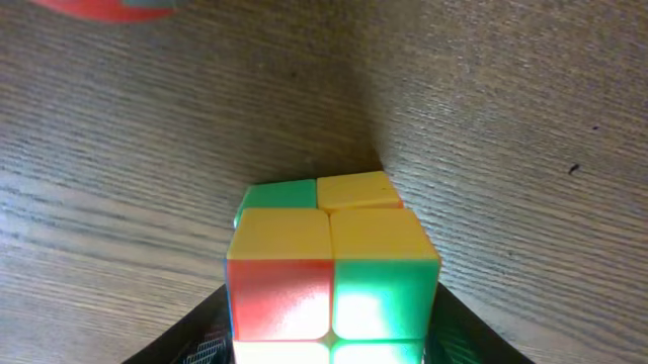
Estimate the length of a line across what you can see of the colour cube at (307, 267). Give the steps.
Real size ≈ 4.7 cm
Edges: (226, 267), (439, 267)
Size in pixels = 439 − 226 = 213 px
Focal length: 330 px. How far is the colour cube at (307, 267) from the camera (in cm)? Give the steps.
Depth = focal length × real size ÷ size in pixels = 330 × 4.7 ÷ 213 = 7.3 cm
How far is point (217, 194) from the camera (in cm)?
12.4
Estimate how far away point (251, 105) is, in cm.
11.3
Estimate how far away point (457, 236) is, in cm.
13.4
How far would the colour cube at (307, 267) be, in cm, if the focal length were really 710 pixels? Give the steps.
Depth = focal length × real size ÷ size in pixels = 710 × 4.7 ÷ 213 = 15.7 cm
